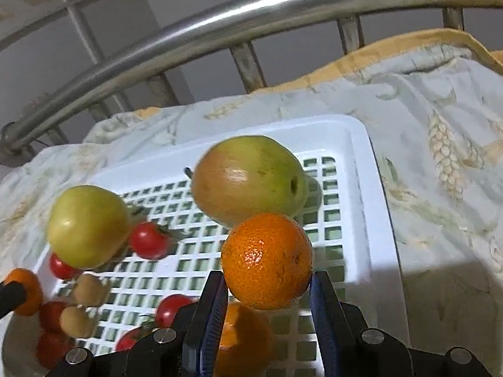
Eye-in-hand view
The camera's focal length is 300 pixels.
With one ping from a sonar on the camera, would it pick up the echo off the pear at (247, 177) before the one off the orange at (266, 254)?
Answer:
No
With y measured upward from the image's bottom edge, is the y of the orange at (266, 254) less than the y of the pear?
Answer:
Yes
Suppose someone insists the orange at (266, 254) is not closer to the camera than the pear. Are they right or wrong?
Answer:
Wrong
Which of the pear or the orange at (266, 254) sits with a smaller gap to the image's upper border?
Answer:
The pear
